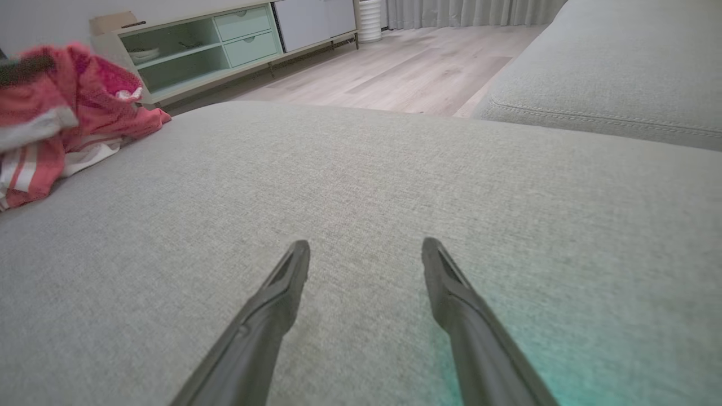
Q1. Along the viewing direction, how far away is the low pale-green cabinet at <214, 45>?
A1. 168.7 centimeters.

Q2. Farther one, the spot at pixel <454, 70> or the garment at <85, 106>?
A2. The spot at pixel <454, 70>.

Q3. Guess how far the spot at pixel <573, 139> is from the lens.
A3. 19.2 centimeters.

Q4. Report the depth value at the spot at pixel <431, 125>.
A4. 24.3 centimeters.

